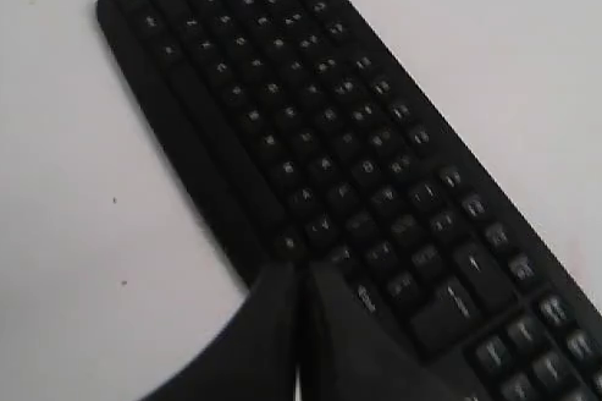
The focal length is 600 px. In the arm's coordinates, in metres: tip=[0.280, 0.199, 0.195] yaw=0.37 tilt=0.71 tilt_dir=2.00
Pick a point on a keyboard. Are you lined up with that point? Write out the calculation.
Keyboard: at (304, 105)
Where the gripper would land if it went straight down: (305, 367)
Gap right in the image ≈ 0.000 m
Gap up in the image ≈ 0.144 m
Image right, in the arm's axes = (cos(yaw), sin(yaw)) = (cos(0.37), sin(0.37)) = (0.932, 0.362)
Image up, in the arm's axes = (-sin(yaw), cos(yaw)) = (-0.362, 0.932)
Move = gap right × image right + gap up × image up = 0.000 × (0.932, 0.362) + 0.144 × (-0.362, 0.932) = (-0.052, 0.134) m
New position = tip + move = (0.280, 0.199) + (-0.052, 0.134) = (0.228, 0.333) m
Distance to move = √((-0.052)² + 0.134²) = 0.144 m
Lined up (within 0.02 m)? 0.144 ≥ 0.02, so no
